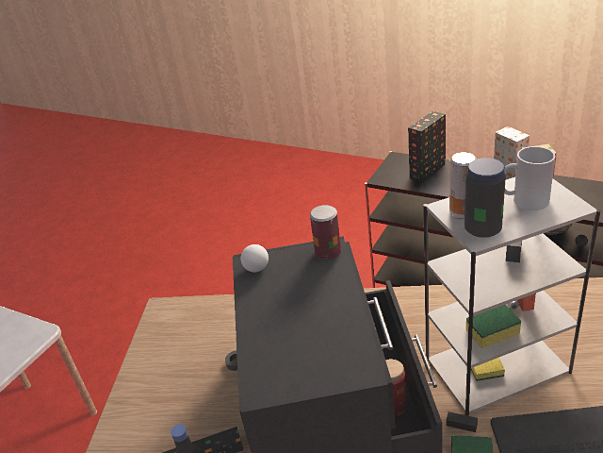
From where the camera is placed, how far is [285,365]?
128.7 cm

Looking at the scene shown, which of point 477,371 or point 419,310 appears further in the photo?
point 419,310

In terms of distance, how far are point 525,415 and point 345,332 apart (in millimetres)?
499

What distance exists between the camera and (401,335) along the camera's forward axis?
1.573 m

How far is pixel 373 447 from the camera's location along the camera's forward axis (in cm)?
131.7

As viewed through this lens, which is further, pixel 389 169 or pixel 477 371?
pixel 389 169

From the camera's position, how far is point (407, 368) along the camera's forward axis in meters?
1.535

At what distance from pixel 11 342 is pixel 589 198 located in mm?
2066

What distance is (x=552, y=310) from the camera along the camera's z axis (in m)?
1.510

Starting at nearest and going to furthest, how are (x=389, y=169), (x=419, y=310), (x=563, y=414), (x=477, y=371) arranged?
1. (x=563, y=414)
2. (x=477, y=371)
3. (x=419, y=310)
4. (x=389, y=169)

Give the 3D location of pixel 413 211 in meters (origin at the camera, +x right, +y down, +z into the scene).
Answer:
(0.423, -0.055, 2.383)

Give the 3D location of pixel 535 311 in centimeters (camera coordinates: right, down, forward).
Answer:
(56.8, 20.7, 151.5)

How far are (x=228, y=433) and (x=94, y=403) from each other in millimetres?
1340

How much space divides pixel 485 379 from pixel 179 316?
0.908 meters

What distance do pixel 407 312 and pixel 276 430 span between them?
2.242 ft

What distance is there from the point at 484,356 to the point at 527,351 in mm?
265

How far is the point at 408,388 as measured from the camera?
1.574 m

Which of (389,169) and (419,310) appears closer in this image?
(419,310)

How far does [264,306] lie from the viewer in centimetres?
144.3

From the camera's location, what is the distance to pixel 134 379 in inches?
68.48

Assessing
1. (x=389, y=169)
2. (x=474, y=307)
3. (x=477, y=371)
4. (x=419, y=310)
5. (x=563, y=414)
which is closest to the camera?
(x=474, y=307)

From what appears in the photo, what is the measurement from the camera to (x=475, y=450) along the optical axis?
1390 mm

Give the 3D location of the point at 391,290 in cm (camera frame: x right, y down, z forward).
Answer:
(23.9, 16.9, 167.5)
